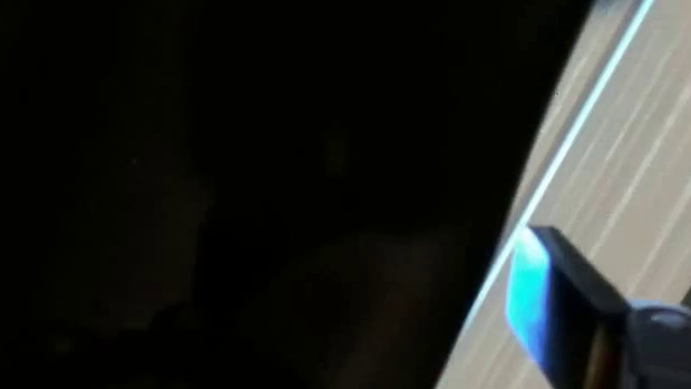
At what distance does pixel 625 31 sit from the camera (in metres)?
0.247

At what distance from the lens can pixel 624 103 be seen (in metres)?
0.250

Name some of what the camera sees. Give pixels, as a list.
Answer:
- curtain (59,7)

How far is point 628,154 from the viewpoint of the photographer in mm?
253

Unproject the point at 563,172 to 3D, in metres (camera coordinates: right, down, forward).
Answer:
(0.062, -0.007, 0.252)

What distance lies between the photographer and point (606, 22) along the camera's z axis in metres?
0.246

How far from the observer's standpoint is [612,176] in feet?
0.833

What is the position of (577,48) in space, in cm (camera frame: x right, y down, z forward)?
(6.5, -4.2, 24.5)

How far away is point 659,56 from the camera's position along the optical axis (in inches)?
9.79

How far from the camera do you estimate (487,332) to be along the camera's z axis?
257mm

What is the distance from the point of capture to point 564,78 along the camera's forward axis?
24.7cm
